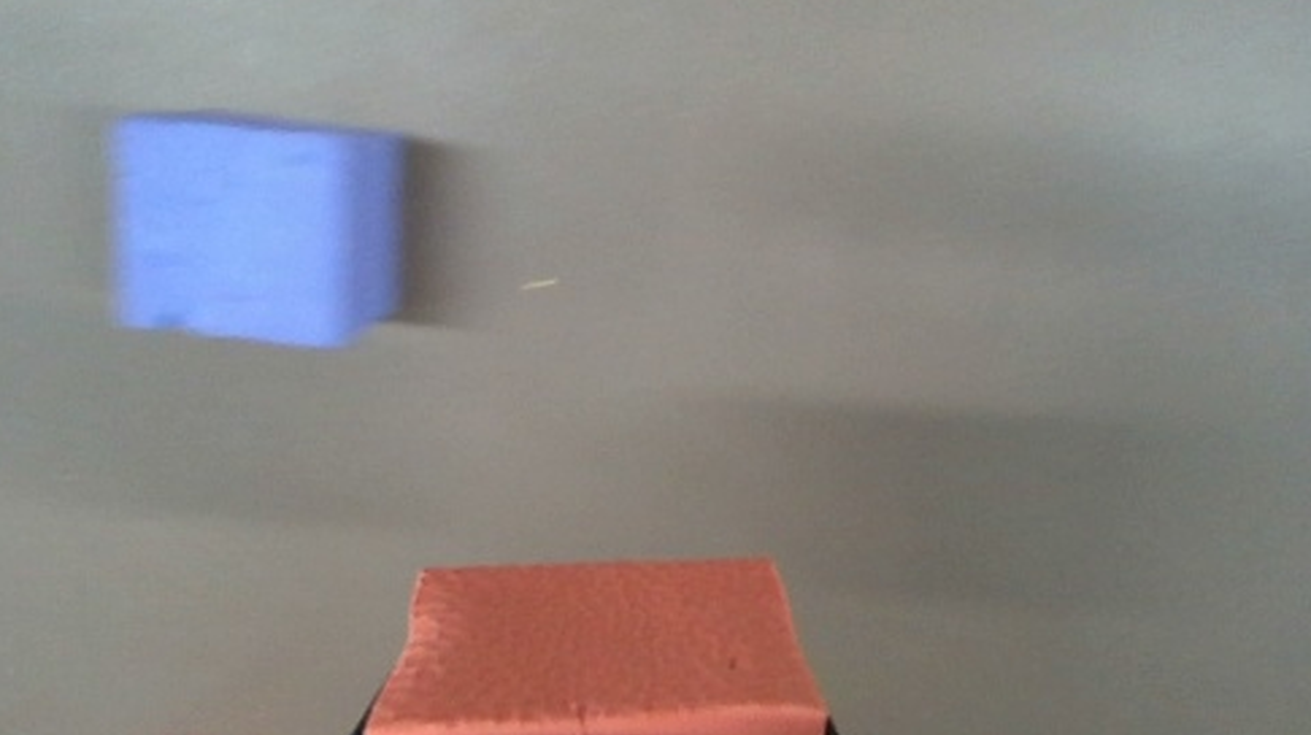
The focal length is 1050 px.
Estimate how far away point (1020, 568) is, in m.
0.36
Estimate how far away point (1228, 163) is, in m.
0.33
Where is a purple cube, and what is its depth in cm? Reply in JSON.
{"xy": [258, 225], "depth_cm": 27.6}
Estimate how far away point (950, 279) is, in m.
0.34
